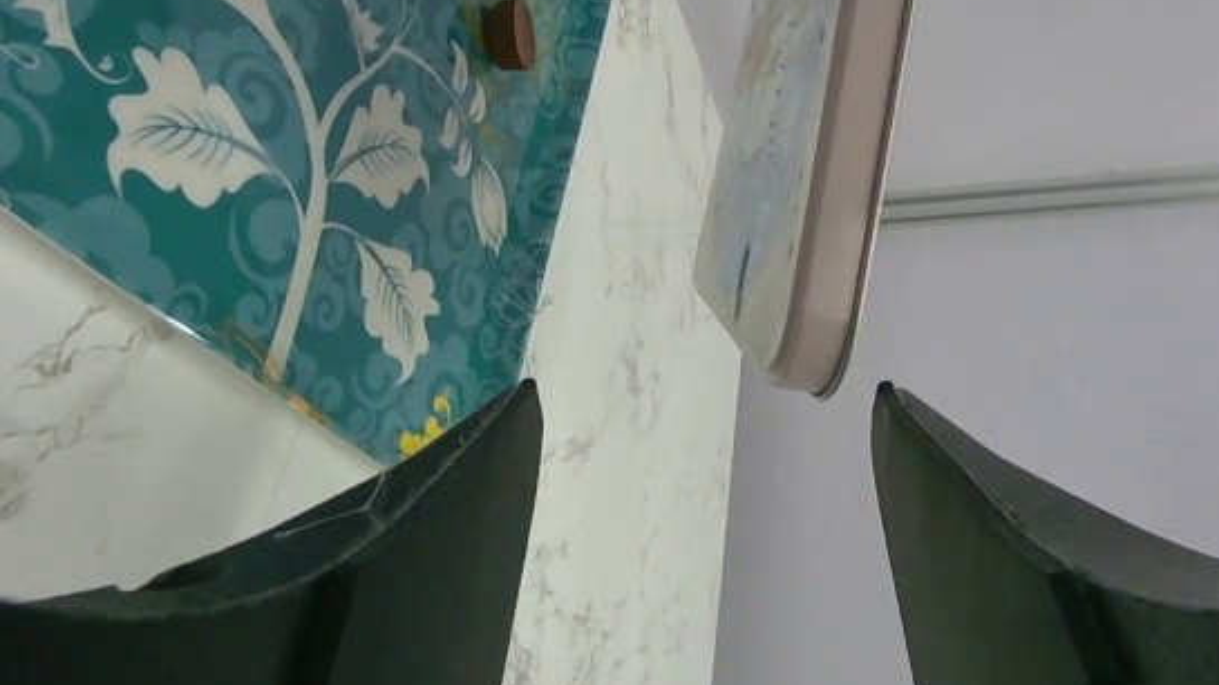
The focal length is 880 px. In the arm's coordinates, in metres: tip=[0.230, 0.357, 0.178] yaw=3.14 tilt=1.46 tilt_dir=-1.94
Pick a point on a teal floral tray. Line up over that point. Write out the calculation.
Teal floral tray: at (260, 119)
Spot straight below the gripper: (7, 453)
Error right in the image ~ 0.048 m
Error up in the image ~ 0.109 m
Image right, in the arm's axes = (cos(yaw), sin(yaw)) = (cos(3.14), sin(3.14)) = (-1.000, 0.002)
Image up, in the arm's axes = (-sin(yaw), cos(yaw)) = (-0.002, -1.000)
Move = error right * image right + error up * image up = 0.048 * (-1.000, 0.002) + 0.109 * (-0.002, -1.000) = (-0.048, -0.109) m
Goal = tip + move = (0.230, 0.357) + (-0.048, -0.109) = (0.182, 0.248) m
Distance to move = sqrt((-0.048)**2 + (-0.109)**2) = 0.119 m
Lined up to begin with (within 0.02 m)? 0.119 >= 0.02, so no
